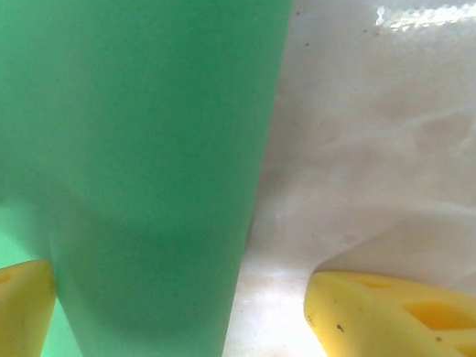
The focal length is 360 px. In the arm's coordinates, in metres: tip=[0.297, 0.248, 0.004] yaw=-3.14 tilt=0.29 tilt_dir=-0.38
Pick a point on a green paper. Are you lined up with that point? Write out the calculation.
Green paper: at (115, 43)
Going straight down, the gripper lands at: (188, 277)
Gap right in the image: about -0.011 m
Gap up in the image: about 0.059 m
Image right, in the arm's axes = (cos(yaw), sin(yaw)) = (cos(-3.14), sin(-3.14)) = (-1.000, -0.002)
Image up, in the arm's axes = (-sin(yaw), cos(yaw)) = (0.002, -1.000)
Move = gap right * image right + gap up * image up = -0.011 * (-1.000, -0.002) + 0.059 * (0.002, -1.000) = (0.011, -0.059) m
Target = tip + move = (0.297, 0.248) + (0.011, -0.059) = (0.308, 0.189) m
Length of the move = sqrt(0.011^2 + (-0.059)^2) = 0.060 m
Lined up (within 0.02 m)? 0.060 >= 0.02, so no
